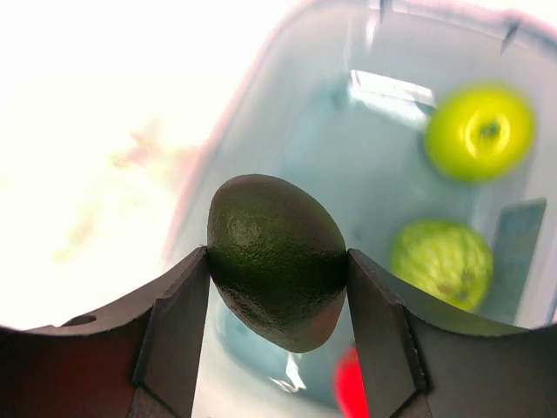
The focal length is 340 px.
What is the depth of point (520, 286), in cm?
23.7
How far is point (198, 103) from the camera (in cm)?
37.0
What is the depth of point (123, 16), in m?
0.408
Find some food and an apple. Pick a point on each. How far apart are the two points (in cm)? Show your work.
Food: at (277, 250), depth ~ 12.1 cm
Apple: at (480, 132), depth ~ 26.1 cm
Difference in the image plane ~ 17.3 cm
Depth difference = 26.1 - 12.1 = 14.0 cm
Total distance = sqrt(difference in the image plane**2 + depth difference**2) = sqrt(17.3**2 + 14.0**2) = 22.3 cm
